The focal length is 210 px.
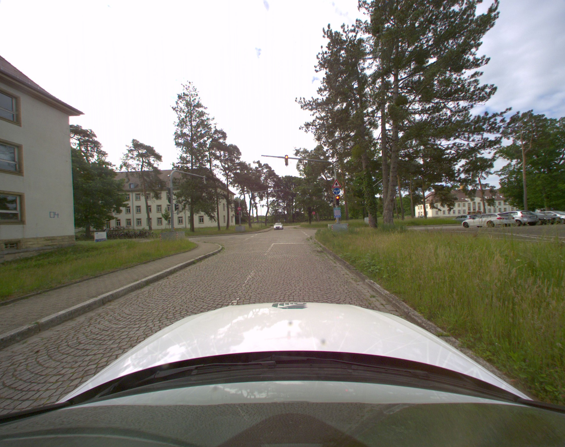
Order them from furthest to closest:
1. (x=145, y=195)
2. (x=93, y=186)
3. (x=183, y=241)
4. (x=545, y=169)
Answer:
(x=545, y=169)
(x=145, y=195)
(x=93, y=186)
(x=183, y=241)

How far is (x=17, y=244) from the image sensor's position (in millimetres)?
14988

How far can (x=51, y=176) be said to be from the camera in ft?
56.2

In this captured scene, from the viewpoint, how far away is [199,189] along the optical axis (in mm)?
33260

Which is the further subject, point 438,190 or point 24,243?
point 438,190

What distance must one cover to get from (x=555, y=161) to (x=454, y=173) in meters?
73.8

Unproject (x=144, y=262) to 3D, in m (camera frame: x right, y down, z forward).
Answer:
(-5.64, 1.60, 8.42)

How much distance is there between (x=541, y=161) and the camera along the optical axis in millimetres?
56220

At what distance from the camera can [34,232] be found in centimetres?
1587

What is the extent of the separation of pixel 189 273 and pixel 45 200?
1876cm

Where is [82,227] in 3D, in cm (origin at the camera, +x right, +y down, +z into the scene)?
(-2863, 71, 2965)

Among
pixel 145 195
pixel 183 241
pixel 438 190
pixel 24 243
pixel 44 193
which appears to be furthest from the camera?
pixel 145 195

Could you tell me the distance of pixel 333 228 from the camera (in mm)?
17681

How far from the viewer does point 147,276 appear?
642 centimetres

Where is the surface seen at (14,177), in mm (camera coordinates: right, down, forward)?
(-19069, -3094, 14841)

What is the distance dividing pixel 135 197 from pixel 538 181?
363 feet

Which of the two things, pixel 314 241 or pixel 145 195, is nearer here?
pixel 314 241

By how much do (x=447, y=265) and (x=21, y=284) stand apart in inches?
370

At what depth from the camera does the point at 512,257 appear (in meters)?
3.92

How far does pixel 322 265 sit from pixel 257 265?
2.25 metres

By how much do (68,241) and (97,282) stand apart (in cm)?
1827

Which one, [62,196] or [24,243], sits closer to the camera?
[24,243]

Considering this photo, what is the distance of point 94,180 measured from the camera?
2955cm
